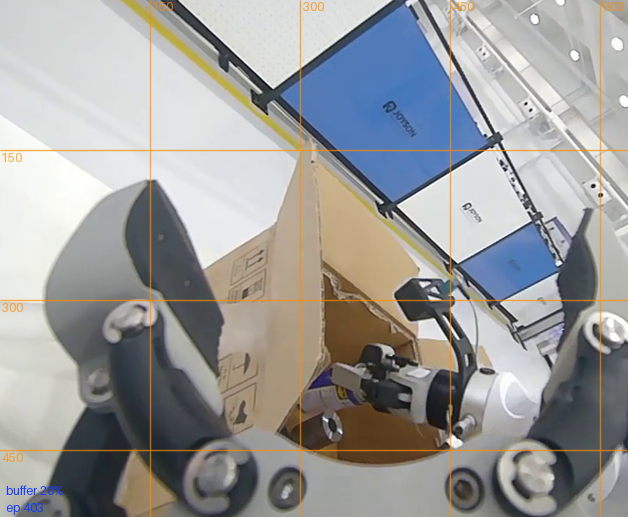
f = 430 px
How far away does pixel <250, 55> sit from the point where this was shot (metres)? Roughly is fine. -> 2.3
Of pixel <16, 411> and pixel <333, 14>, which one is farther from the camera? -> pixel <333, 14>
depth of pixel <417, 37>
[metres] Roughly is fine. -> 2.3
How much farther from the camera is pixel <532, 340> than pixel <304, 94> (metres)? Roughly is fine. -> 2.8
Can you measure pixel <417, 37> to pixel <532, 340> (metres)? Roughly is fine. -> 4.4
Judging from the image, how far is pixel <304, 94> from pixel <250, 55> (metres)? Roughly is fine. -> 0.4
